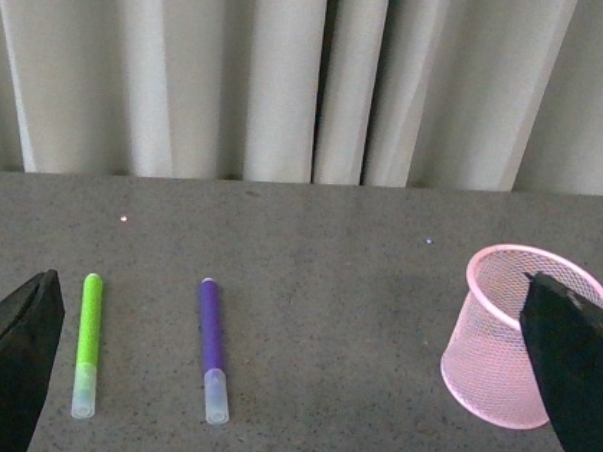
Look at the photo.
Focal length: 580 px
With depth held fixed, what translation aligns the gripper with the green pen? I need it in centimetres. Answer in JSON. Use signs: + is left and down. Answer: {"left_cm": 12, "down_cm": 26}
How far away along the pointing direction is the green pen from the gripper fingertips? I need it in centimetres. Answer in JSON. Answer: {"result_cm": 27}
